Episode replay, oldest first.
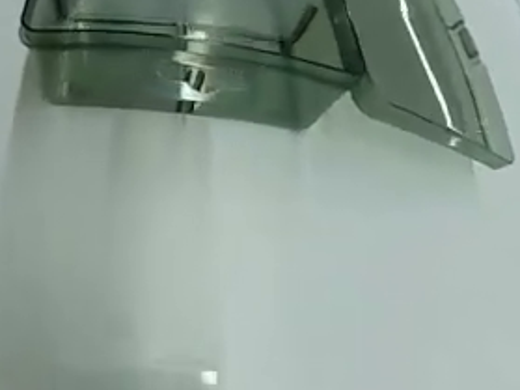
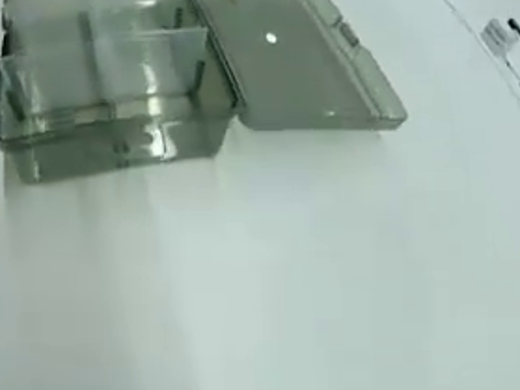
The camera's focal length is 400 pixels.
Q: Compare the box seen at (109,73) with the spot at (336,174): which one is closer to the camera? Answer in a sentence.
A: The box seen at (109,73) is closer.
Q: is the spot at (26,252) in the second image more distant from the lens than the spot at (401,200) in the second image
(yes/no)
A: No.
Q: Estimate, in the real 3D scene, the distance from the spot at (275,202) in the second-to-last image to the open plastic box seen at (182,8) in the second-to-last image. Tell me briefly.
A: About 4 inches apart.
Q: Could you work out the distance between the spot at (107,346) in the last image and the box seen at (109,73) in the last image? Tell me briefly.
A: roughly 6 inches
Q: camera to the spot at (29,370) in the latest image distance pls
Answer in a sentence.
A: Its depth is about 6 inches.
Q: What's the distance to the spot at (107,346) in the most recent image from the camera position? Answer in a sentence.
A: I'd estimate 6 inches.
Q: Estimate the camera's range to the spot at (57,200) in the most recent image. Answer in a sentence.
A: It's about 7 inches away.
